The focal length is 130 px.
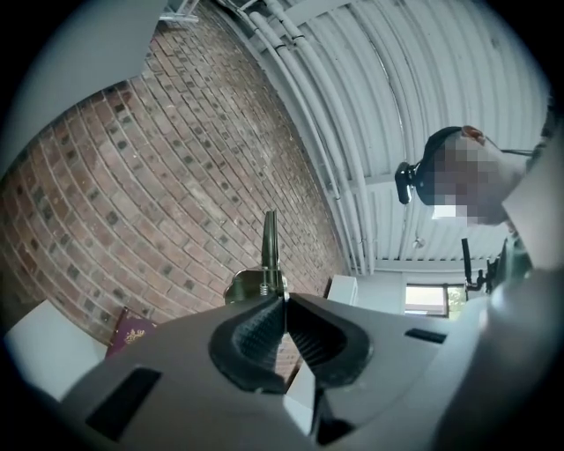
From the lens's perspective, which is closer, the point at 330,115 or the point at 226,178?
the point at 226,178

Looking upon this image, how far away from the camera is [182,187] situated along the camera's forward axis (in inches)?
16.74

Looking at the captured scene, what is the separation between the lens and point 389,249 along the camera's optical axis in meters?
2.013

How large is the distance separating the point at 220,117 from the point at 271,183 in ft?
1.537

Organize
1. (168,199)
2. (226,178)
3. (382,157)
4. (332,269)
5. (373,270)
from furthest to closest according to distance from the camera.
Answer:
(373,270) > (332,269) > (382,157) > (226,178) > (168,199)

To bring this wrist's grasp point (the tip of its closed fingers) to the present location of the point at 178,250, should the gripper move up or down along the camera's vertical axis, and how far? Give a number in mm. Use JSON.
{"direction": "down", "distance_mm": 40}

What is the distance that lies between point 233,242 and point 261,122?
0.775 meters

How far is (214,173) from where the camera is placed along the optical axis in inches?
20.68

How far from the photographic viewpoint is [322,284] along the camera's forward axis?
1345 millimetres

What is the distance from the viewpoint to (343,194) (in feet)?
4.439

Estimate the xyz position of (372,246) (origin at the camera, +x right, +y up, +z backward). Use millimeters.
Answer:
(1275, -299, -1661)

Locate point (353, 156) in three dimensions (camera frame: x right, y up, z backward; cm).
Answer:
(62.9, 60.9, -101.0)

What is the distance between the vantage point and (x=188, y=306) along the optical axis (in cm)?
41.0

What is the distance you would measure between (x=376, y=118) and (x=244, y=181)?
143.3 centimetres

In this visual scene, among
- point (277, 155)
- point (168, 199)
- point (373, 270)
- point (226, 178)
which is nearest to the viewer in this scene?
point (168, 199)

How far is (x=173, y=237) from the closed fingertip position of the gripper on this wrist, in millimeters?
495

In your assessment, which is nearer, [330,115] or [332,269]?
[330,115]

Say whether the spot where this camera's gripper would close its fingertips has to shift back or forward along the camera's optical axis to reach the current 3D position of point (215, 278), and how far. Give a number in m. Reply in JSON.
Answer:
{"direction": "forward", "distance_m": 0.404}

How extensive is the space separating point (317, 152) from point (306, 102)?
0.508 m

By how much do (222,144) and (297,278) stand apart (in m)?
0.999

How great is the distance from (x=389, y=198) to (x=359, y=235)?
63.2 cm

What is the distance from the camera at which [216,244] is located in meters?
0.530

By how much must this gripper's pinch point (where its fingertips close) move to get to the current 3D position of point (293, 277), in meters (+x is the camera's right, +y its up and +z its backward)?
(0.078, -0.343, -0.841)

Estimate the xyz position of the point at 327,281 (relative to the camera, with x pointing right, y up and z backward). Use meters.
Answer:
(0.533, -0.669, -1.460)

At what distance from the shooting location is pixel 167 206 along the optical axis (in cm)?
38.6

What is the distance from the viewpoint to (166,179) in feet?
1.230

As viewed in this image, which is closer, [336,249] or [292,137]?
[292,137]
